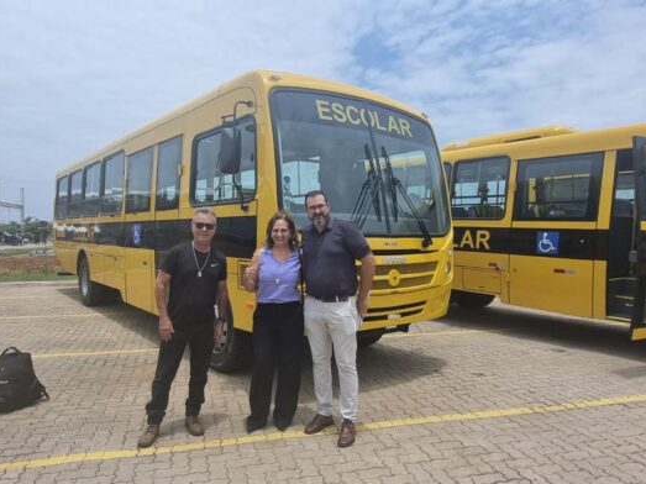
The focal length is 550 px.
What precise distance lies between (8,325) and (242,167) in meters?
6.08

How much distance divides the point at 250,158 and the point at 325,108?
3.05ft

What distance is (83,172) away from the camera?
36.0 ft

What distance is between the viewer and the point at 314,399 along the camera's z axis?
5176mm

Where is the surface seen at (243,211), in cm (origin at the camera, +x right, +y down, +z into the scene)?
(-76, -29, 526)

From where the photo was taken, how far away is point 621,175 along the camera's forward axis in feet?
23.6

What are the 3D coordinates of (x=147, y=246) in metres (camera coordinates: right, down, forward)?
(-2.41, 0.06, 7.46)

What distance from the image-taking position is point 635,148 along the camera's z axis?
6.26 metres

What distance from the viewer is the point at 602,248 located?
23.7 ft

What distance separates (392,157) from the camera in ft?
18.9

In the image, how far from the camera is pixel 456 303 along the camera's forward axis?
10.9 metres

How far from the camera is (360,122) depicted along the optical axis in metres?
5.65

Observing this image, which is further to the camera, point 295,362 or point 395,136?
point 395,136

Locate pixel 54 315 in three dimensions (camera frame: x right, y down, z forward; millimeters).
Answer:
(-4943, 1353, 9964)

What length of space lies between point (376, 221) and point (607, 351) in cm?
422

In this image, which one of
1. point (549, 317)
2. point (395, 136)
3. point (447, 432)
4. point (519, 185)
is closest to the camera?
point (447, 432)

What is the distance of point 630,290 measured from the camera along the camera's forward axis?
723cm

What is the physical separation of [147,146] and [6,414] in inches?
164

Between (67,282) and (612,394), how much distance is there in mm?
14091

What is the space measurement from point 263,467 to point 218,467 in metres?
0.31

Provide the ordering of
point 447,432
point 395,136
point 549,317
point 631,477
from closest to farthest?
point 631,477 → point 447,432 → point 395,136 → point 549,317

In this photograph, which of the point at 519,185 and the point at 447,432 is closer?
the point at 447,432

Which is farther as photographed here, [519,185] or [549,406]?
[519,185]
